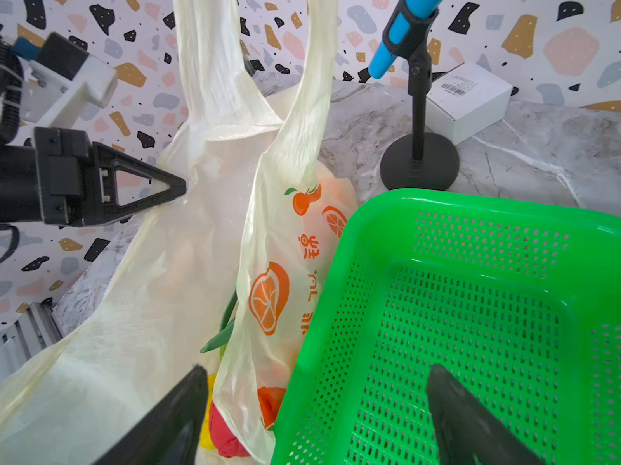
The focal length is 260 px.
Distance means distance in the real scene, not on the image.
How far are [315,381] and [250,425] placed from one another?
3.24 inches

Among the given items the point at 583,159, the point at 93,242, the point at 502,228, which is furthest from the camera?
the point at 93,242

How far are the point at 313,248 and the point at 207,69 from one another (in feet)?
0.595

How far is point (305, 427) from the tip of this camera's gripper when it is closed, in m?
0.184

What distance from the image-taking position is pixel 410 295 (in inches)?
12.67

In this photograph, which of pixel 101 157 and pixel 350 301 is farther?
pixel 350 301

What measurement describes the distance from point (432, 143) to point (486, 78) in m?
0.111

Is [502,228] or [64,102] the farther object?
[502,228]

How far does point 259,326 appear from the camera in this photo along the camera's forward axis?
0.689ft

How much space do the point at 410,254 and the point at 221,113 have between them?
267mm

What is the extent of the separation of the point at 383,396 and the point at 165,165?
329 millimetres

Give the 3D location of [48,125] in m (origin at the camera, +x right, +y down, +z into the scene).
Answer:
(-0.203, -0.078, 0.207)

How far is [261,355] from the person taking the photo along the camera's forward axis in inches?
8.51

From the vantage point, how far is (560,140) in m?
0.349

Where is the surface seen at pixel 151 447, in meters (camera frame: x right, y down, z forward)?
(-0.038, 0.048, 0.064)

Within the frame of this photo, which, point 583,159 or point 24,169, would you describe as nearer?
point 24,169

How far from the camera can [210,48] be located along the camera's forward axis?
0.218m

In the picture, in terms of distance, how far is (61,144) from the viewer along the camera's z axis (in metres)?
0.194

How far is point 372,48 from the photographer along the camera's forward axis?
19.61 inches

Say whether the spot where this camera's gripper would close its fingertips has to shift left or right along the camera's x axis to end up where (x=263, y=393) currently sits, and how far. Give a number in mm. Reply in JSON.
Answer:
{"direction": "left", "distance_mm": 41}

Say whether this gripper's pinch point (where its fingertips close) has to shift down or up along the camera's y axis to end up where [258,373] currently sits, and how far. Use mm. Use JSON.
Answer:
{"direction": "down", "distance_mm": 59}

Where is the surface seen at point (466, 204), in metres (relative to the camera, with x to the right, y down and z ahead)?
(0.156, -0.027, 0.256)

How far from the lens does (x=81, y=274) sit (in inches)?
24.88

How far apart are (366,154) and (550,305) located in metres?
0.314

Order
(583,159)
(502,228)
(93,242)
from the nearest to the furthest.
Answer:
(502,228)
(583,159)
(93,242)

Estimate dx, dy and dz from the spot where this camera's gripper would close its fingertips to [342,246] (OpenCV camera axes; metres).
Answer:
(0.033, -0.036, 0.185)

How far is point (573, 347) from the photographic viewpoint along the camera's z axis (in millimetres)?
252
